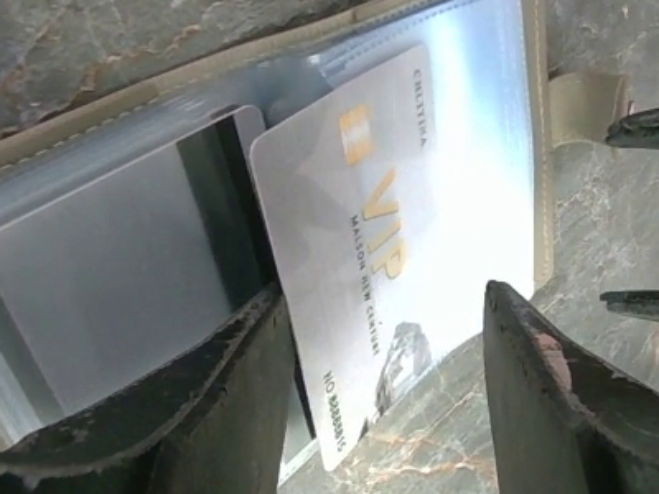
Query: Out of the spot at pixel 551,305 and the spot at pixel 544,172, which one is the farther away?
a. the spot at pixel 544,172 b. the spot at pixel 551,305
Result: b.
Query: What's the depth to the spot at pixel 534,331?
a. 76.8cm b. 11.0cm c. 21.0cm d. 40.1cm
Result: b.
Query: If you measured straight from the spot at pixel 534,331 to the spot at pixel 361,491 with a ruler, what would you get?
a. 50.9cm b. 104.9cm c. 24.7cm d. 12.0cm
Result: d.
Query: Depth of the spot at pixel 536,78 from the viewer?
a. 37.2cm b. 18.7cm
Result: b.
